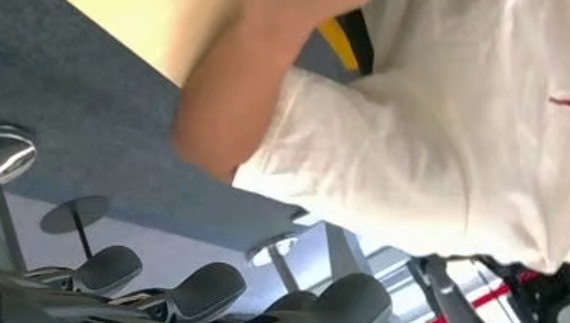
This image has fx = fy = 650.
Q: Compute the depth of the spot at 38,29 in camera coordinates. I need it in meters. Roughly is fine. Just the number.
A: 1.6
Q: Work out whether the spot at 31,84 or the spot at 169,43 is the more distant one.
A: spot at 31,84
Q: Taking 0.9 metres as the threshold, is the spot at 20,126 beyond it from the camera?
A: yes
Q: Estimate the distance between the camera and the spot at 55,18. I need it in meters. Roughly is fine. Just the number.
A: 1.6
